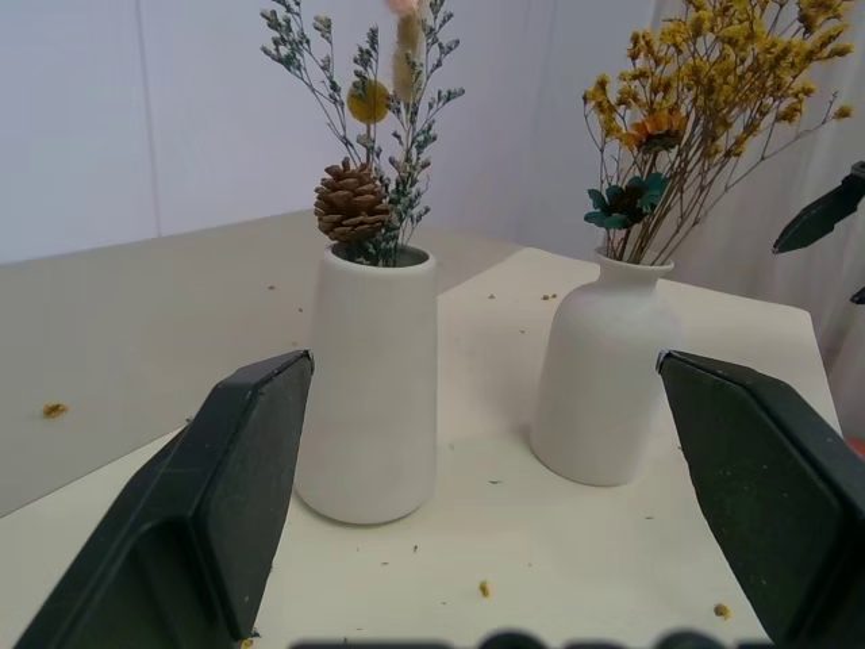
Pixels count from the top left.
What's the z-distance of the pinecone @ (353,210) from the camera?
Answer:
24.3 centimeters
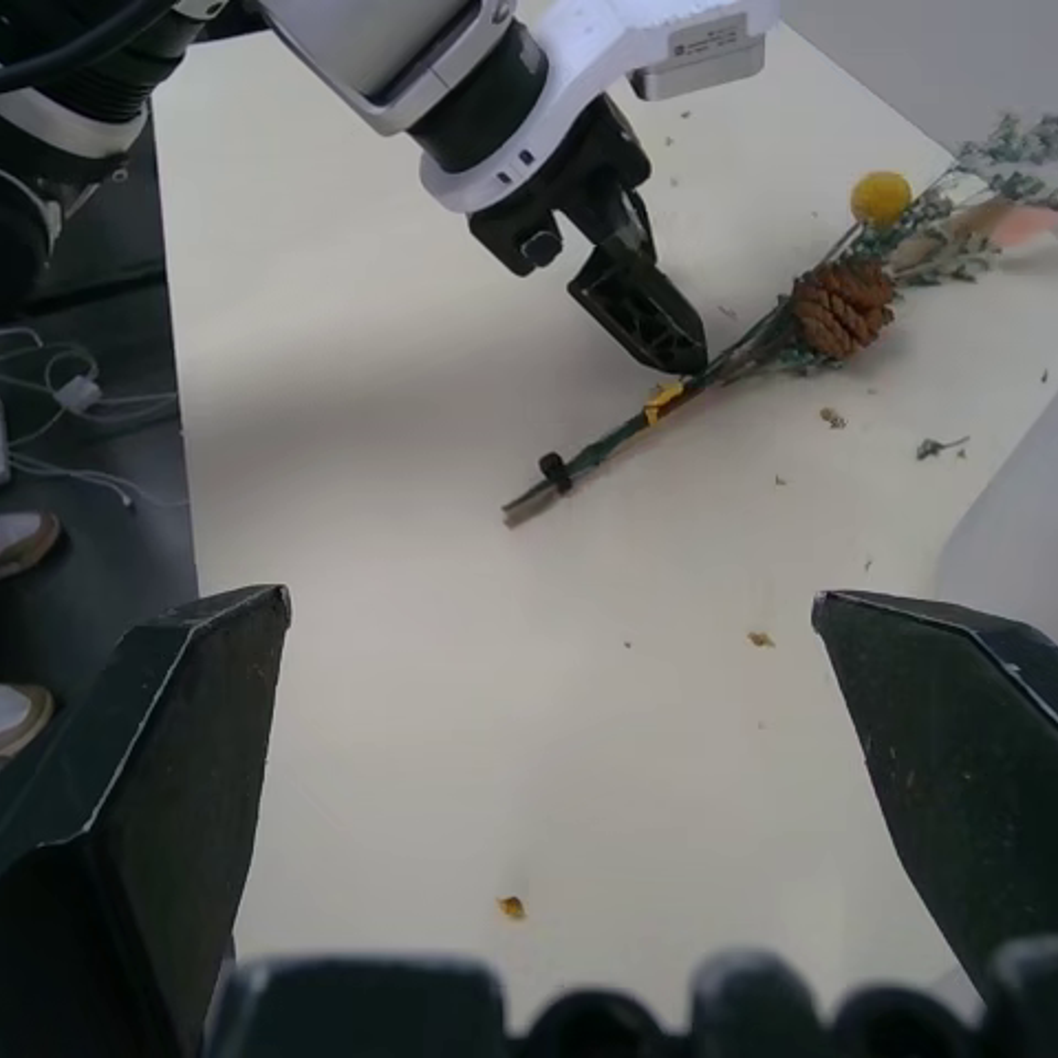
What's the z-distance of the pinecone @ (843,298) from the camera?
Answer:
35.4 centimeters
